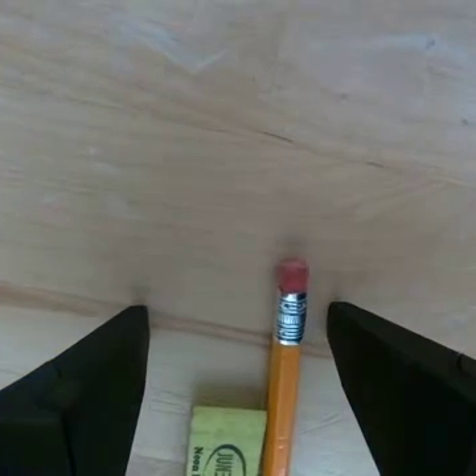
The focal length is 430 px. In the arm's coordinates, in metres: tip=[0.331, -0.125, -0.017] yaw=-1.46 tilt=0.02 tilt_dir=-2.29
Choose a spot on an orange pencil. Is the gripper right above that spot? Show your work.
Orange pencil: at (284, 377)
Spot straight below the gripper: (236, 317)
Offset right in the image ≈ 0.012 m
Offset up in the image ≈ -0.012 m
Image right, in the arm's axes = (cos(yaw), sin(yaw)) = (cos(-1.46), sin(-1.46)) = (0.111, -0.994)
Image up, in the arm's axes = (-sin(yaw), cos(yaw)) = (0.994, 0.111)
Move = offset right × image right + offset up × image up = 0.012 × (0.111, -0.994) + (-0.012) × (0.994, 0.111) = (-0.011, -0.013) m
Target = tip + move = (0.331, -0.125) + (-0.011, -0.013) = (0.320, -0.138) m
Length of the move = √((-0.011)² + (-0.013)²) = 0.017 m
Lined up (within 0.02 m)? 0.017 < 0.02, so yes
